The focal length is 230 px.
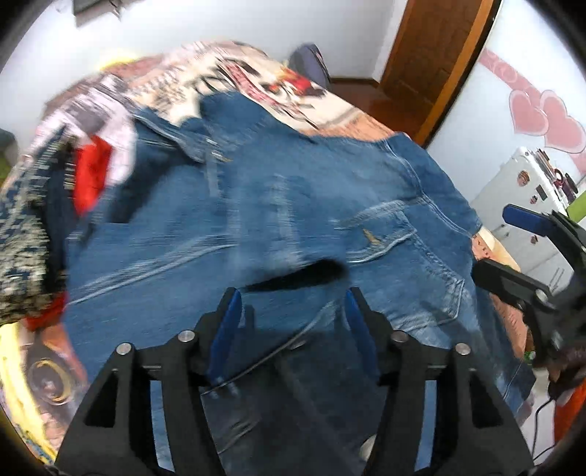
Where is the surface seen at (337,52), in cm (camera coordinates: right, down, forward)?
(35.2, -147.7, 134.0)

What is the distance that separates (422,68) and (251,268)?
6.758 ft

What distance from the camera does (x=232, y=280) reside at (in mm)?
154

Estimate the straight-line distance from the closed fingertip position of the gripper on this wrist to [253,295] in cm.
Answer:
4.7

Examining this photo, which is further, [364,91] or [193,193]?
[364,91]

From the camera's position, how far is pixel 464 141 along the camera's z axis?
820 millimetres

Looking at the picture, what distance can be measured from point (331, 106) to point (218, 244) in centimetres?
40.7

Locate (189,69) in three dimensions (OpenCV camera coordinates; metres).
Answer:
(-0.250, -0.399, 0.384)

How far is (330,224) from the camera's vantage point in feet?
0.717

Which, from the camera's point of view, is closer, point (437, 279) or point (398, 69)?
point (437, 279)

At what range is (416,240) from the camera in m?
0.223

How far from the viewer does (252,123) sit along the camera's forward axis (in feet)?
0.859

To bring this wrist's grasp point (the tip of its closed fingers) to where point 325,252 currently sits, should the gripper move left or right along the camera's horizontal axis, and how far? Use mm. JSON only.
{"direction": "right", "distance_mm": 26}

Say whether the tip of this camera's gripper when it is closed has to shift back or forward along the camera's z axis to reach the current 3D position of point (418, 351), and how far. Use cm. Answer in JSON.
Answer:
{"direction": "back", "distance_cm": 6.8}

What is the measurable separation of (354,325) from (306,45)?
163.8cm

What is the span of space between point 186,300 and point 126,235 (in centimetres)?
9.1

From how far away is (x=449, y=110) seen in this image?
2.657ft

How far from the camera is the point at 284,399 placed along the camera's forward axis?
0.381 ft

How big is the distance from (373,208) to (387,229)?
0.031 meters

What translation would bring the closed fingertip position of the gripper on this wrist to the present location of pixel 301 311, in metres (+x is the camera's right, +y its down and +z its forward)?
(0.007, 0.023, 0.035)

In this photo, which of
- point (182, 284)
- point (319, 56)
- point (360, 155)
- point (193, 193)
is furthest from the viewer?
point (319, 56)

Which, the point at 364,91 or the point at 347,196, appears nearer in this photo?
the point at 347,196

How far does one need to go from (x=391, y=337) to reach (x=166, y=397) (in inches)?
3.09

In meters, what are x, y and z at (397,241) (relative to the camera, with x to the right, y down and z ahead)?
(0.109, 0.006, 0.217)

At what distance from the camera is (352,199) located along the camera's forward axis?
9.76 inches

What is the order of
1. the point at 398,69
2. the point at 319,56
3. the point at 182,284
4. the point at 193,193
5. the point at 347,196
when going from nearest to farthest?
the point at 182,284
the point at 193,193
the point at 347,196
the point at 319,56
the point at 398,69

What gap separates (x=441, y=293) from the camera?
0.167 m
